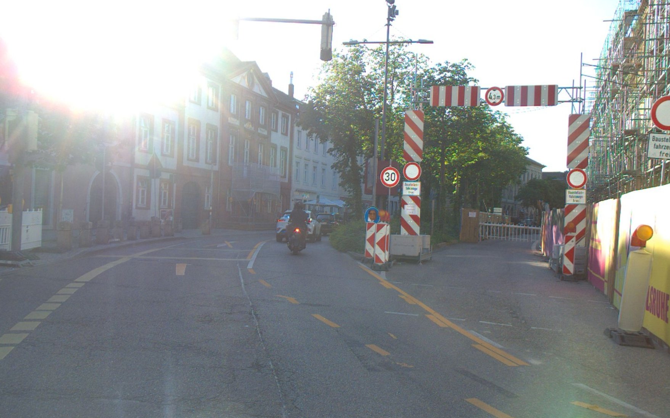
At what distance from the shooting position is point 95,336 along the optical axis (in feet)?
22.1

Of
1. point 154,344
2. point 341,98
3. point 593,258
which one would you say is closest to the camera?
point 154,344

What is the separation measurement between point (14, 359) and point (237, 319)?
2.94 m

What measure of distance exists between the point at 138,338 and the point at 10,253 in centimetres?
744

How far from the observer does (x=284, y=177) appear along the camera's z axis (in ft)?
193

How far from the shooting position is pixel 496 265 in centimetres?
1885

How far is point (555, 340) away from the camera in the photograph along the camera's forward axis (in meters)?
7.52

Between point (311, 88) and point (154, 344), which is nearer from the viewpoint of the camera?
point (154, 344)

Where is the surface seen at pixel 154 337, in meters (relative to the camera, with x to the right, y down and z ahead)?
(-2.00, 1.36, 6.86)

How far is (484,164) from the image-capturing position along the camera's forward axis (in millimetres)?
49279

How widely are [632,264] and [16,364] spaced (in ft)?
23.6

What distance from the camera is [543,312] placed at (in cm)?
967

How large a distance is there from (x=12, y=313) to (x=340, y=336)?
14.3ft

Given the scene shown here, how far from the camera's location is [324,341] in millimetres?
6802

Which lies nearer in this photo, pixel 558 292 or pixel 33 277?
pixel 33 277

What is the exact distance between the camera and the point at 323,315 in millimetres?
8497

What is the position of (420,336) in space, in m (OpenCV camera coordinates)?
(1.02, 1.44, 7.29)

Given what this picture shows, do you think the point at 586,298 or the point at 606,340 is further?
the point at 586,298

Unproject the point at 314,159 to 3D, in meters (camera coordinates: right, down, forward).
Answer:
(-2.15, -5.06, 66.23)

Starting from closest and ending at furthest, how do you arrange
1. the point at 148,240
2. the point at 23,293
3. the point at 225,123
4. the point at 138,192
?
the point at 23,293 → the point at 148,240 → the point at 138,192 → the point at 225,123

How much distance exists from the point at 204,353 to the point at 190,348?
30 centimetres

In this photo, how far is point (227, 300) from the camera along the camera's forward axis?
9635mm

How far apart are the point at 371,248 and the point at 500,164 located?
151 feet
